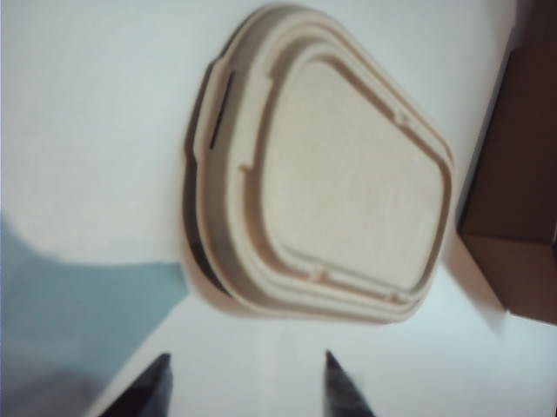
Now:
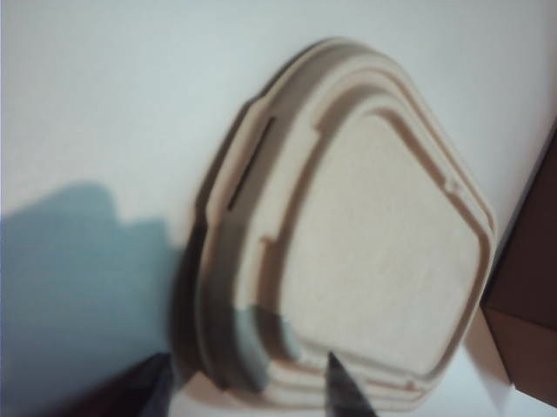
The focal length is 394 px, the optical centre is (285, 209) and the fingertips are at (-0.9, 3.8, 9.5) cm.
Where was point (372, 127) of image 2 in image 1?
[318, 71]
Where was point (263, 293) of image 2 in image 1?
[249, 210]
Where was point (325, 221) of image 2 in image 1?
[292, 153]
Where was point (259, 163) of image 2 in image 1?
[228, 109]
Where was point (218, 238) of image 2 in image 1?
[206, 170]
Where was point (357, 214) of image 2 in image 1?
[318, 146]
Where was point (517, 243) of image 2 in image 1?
[483, 174]
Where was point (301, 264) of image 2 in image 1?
[277, 189]
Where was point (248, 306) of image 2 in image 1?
[238, 219]
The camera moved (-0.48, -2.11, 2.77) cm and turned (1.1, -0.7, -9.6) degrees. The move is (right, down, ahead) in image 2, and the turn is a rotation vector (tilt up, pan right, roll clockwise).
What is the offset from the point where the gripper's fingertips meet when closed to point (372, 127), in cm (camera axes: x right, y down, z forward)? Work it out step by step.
Same point in image 1: (318, 71)
Lens distortion: small
Without the rotation = (318, 71) rotated by (-1.1, 0.7, 9.6) degrees = (344, 87)
Shift in y = 87 - 127 = -40 px
Pixels from centre = 87 - 209 = -122 px
Depth = (focal length · move down - pixels from centre · move ahead) / shift = (394 · (-2.11) - (-122) · 2.77) / (-40) = (-831.34 - (-337.94)) / (-40) = -493.4 / (-40) = 12.3 cm
Right of the camera = (x - centre x) · depth / focal length = (372 - 285) · 12.3 / 394 = 2.7 cm
Down from the camera = (y - centre y) · depth / focal length = (127 - 209) · 12.3 / 394 = -2.6 cm
Offset = (right, down, depth) - fingertips = (2.7, -2.6, 12.3) - (-0.9, 3.8, 9.5) = (3.6, -6.4, 2.8) cm
Would closing now pinch that exact spot? no
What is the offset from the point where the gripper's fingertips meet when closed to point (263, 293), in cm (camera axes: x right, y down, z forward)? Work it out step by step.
Same point in image 1: (249, 210)
Lens distortion: small
Without the rotation = (249, 210) rotated by (-1.1, 0.7, 9.6) degrees = (254, 212)
Shift in y = 212 - 293 = -81 px
Pixels from centre = 212 - 209 = 3 px
Depth = (focal length · move down - pixels from centre · move ahead) / shift = (394 · (-2.11) - 3 · 2.77) / (-81) = (-831.34 - 8.31) / (-81) = -839.65 / (-81) = 10.4 cm
Right of the camera = (x - centre x) · depth / focal length = (263 - 285) · 10.4 / 394 = -0.6 cm
Down from the camera = (y - centre y) · depth / focal length = (293 - 209) · 10.4 / 394 = 2.2 cm
Offset = (right, down, depth) - fingertips = (-0.6, 2.2, 10.4) - (-0.9, 3.8, 9.5) = (0.3, -1.6, 0.9) cm
Would closing now pinch that exact spot? no
